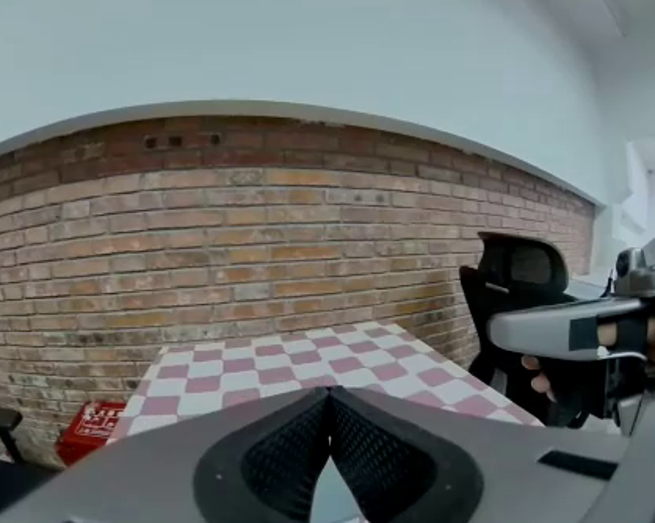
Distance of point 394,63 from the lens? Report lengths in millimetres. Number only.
607
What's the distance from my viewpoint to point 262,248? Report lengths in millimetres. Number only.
701
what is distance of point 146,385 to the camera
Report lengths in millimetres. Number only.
442
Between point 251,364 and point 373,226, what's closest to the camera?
point 251,364
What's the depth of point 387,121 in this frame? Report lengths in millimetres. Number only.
644
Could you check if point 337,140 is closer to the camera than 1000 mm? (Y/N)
Y
